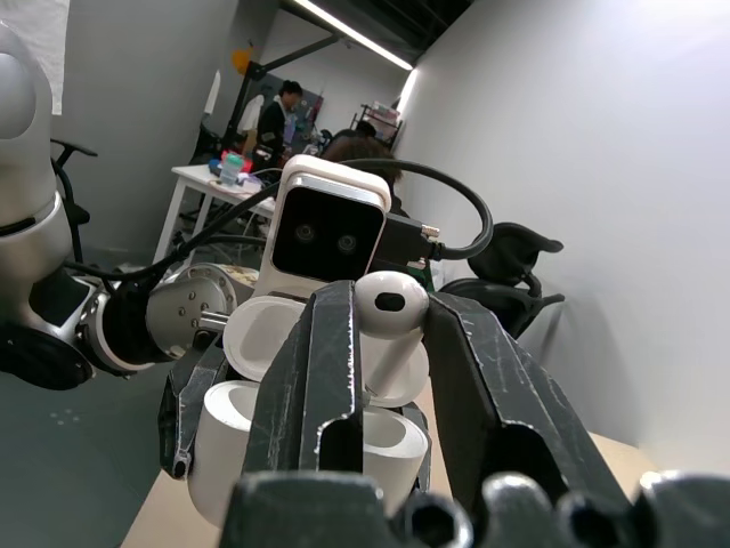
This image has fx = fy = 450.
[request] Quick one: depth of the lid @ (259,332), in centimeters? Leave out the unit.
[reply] 14.4
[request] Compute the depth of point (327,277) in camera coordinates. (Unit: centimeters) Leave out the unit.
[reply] 17.5
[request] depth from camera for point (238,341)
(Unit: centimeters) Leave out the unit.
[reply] 13.9
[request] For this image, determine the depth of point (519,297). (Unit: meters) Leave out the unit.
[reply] 1.051
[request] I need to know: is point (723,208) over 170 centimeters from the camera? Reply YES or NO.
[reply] NO
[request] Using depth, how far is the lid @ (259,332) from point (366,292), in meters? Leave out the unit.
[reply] 0.058
